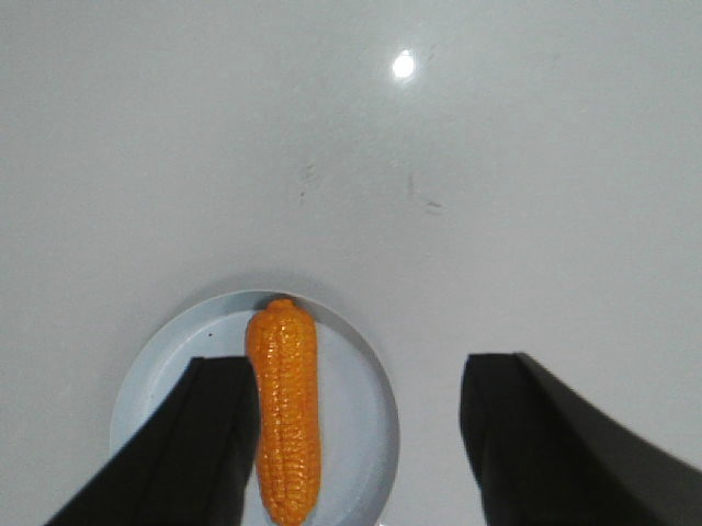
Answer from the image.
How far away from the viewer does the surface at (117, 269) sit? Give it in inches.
14.6 inches
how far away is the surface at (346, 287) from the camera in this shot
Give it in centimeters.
36.6 centimeters
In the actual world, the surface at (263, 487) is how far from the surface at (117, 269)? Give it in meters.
0.174 meters
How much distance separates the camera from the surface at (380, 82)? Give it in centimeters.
38.5 centimeters
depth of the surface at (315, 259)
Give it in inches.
14.5 inches
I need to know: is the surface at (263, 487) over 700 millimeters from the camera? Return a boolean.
False
